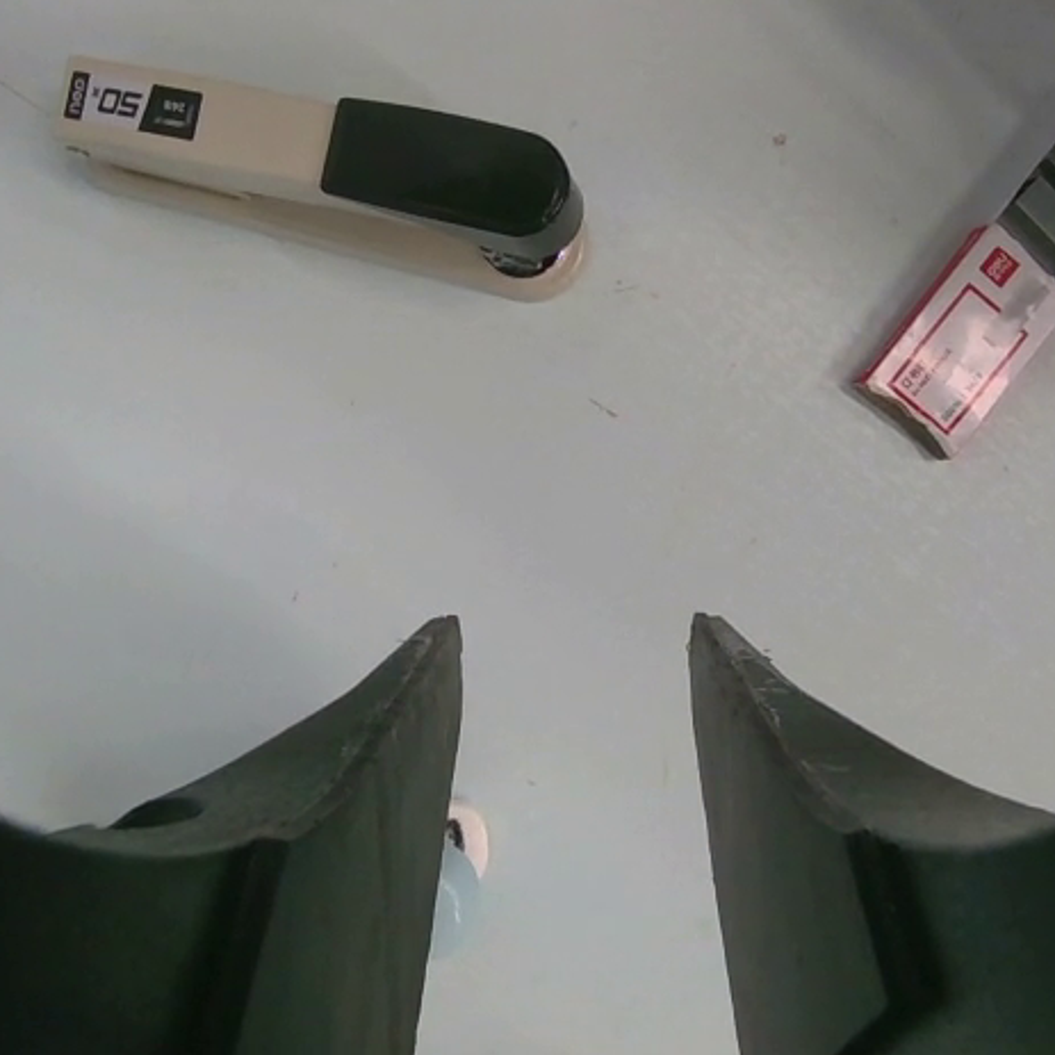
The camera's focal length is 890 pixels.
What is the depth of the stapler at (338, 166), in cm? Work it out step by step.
Real size ≈ 14.3 cm
Edge pixels: (64, 93), (581, 231)
Size in pixels = sqrt((581 - 64)^2 + (231 - 93)^2) = 535 px
Depth = focal length * real size / size in pixels = 890 * 14.3 / 535 = 23.8 cm
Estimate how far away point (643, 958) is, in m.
0.293
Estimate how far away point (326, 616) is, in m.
0.277
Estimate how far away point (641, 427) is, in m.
0.283
